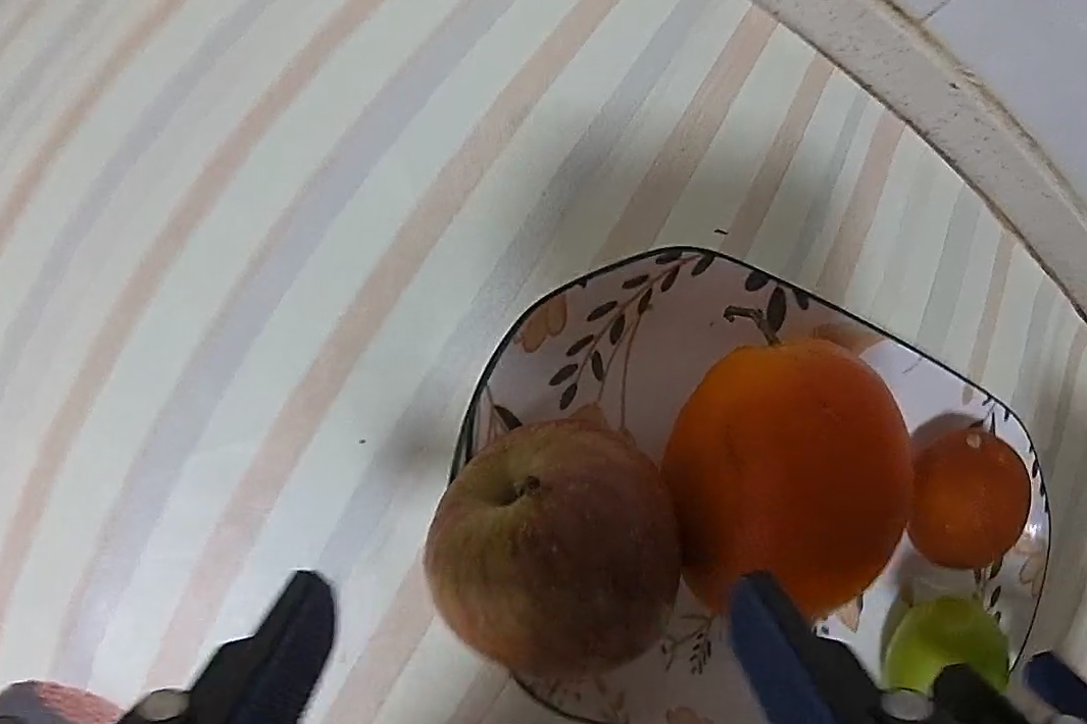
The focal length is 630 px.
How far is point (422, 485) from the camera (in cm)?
20.5
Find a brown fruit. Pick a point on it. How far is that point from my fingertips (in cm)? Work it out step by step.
Where the fingertips would meet: at (528, 571), depth ≈ 13.1 cm
Brown fruit: at (551, 552), depth ≈ 13.0 cm
Forward = object depth − fingertip depth = 13.0 − 13.1 = -0.1 cm
Right of the fingertips ≈ 0.5 cm
Down from the fingertips ≈ -0.4 cm
Straight-line distance = √(forward² + right² + down²) = √((-0.1)² + 0.5² + (-0.4)²) = 0.6 cm
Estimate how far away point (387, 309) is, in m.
0.21
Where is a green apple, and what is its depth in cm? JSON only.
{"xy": [947, 630], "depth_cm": 18.5}
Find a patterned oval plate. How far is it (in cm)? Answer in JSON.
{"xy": [625, 340], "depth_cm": 20.5}
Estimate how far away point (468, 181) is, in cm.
21.3
